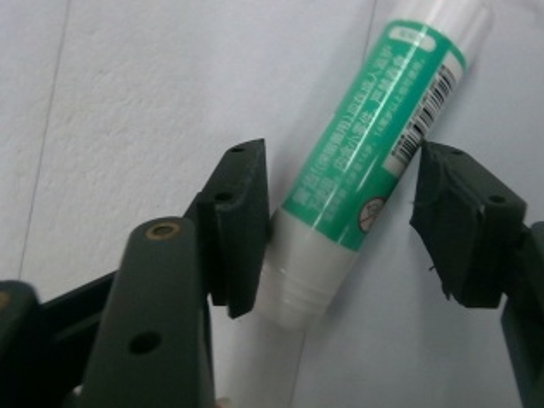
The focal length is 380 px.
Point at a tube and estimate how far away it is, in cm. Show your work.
Location: (373, 163)
Endpoints: (325, 130), (401, 175)
Span in the image = sqrt((401 - 325)^2 + (175 - 130)^2) = 88 px
Actual span: about 2.3 cm
Distance from the camera = focal length * actual span / span in the image = 380 * 2.3 / 88 = 9.9 cm
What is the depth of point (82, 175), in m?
0.119
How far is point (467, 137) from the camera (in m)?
0.117
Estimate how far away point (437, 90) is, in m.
0.102
